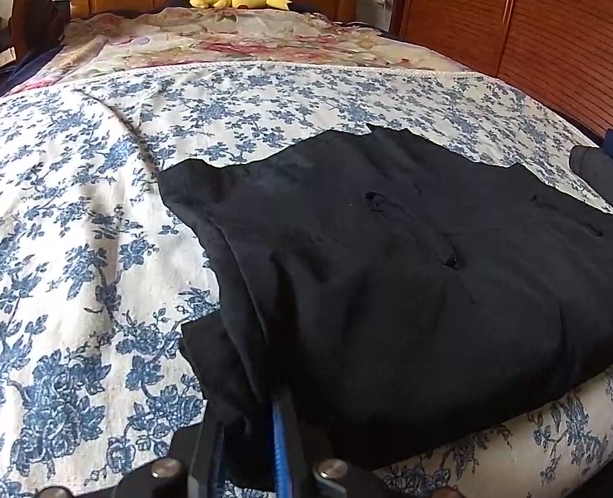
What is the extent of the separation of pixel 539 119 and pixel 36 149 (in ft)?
3.346

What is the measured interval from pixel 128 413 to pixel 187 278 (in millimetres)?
106

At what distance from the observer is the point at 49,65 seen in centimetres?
78.0

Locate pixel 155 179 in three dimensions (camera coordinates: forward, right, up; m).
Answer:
(0.326, -0.140, 0.069)

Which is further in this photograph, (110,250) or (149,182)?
(149,182)

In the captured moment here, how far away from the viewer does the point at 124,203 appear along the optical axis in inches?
11.85

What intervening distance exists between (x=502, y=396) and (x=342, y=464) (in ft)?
0.363

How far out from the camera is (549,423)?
0.176 m

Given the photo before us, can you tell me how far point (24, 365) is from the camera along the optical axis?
14.6 cm

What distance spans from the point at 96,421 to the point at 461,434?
0.545 feet

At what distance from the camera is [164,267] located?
23.6 centimetres

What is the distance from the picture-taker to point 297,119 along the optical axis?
503 millimetres

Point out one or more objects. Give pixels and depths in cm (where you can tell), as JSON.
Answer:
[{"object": "black garment", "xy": [408, 274], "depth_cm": 17.4}, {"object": "wooden wardrobe", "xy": [558, 23]}]

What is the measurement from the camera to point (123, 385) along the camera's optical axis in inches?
5.90

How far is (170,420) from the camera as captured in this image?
140 mm

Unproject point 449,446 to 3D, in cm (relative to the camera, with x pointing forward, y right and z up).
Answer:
(15.6, 7.5, -9.4)

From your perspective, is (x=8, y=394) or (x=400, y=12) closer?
(x=8, y=394)

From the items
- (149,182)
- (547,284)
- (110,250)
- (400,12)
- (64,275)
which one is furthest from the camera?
(400,12)
